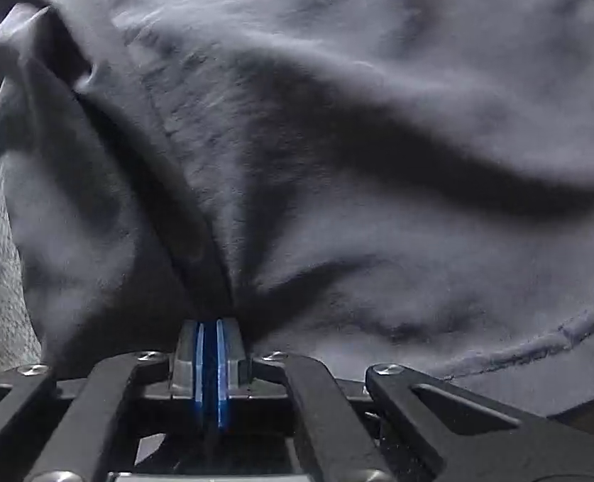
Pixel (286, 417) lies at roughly 4 inches from the camera.
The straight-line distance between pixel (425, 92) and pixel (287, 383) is 4 inches.
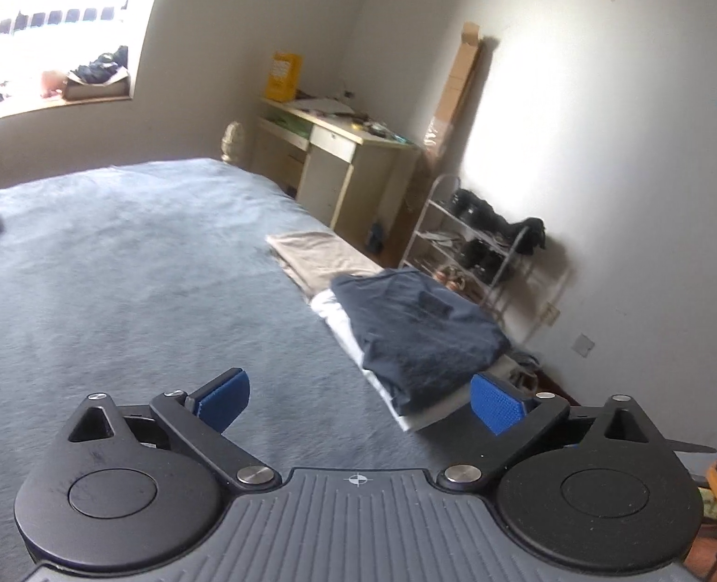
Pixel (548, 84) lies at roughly 44 inches from the camera.
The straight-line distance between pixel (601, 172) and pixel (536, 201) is 12 inches.
